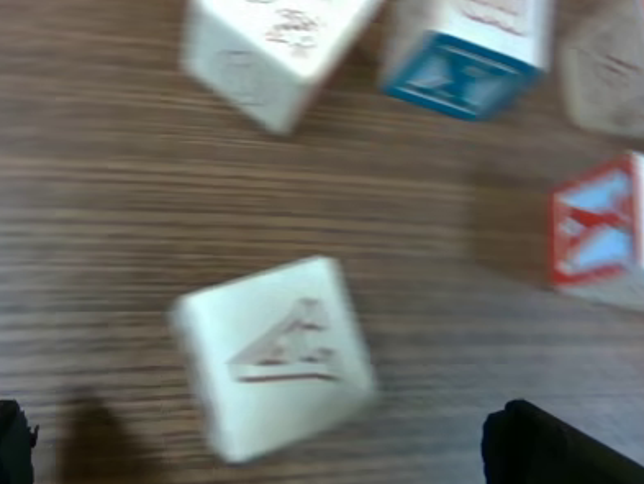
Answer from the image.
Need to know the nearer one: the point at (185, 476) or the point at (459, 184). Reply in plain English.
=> The point at (185, 476) is closer.
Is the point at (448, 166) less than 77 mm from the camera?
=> nope
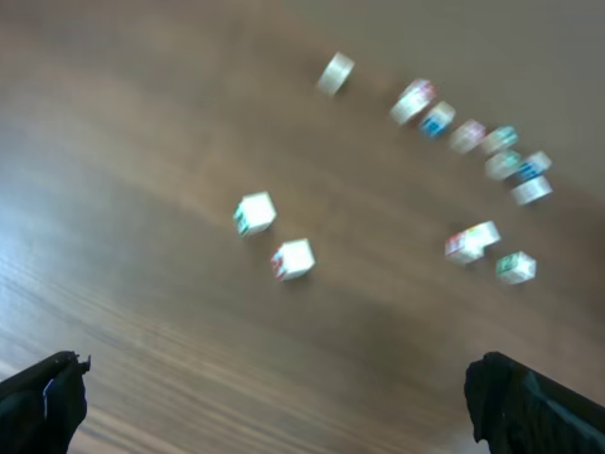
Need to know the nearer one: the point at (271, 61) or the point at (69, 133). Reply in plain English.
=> The point at (69, 133) is closer.
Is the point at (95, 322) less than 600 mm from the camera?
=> yep
